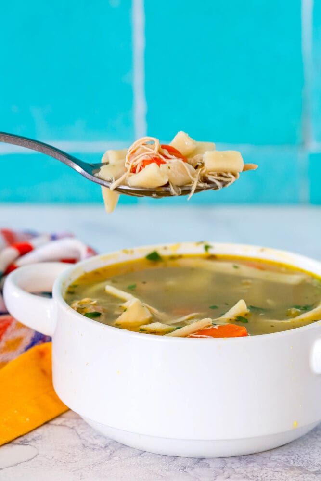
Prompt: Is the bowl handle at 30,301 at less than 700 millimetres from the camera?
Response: Yes.

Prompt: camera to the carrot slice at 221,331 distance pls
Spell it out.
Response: Three hundred seventy-two millimetres.

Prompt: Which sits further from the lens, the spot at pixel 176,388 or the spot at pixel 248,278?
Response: The spot at pixel 248,278.

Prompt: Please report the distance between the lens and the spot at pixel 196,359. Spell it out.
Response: Three hundred fifty-one millimetres.

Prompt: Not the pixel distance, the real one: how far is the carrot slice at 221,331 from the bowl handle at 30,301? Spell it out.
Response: Eighty-nine millimetres.

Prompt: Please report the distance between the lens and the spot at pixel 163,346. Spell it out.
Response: Three hundred fifty-two millimetres.

